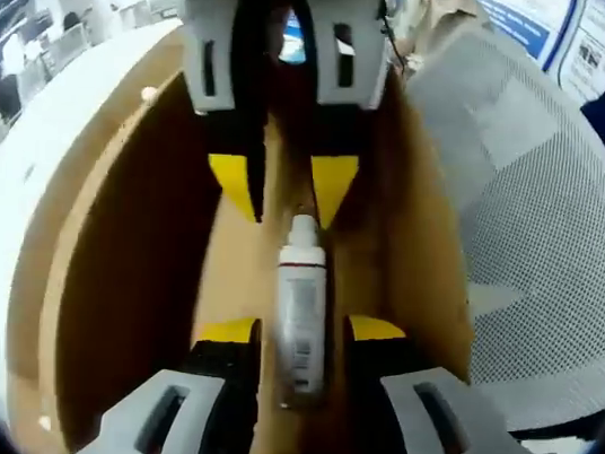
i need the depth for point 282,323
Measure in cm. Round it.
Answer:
12
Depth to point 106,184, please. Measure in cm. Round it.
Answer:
8
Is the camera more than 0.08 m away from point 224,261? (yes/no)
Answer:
Yes.
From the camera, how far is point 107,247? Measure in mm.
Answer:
86
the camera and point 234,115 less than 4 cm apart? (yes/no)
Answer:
No.
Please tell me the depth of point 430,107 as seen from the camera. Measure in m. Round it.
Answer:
0.25
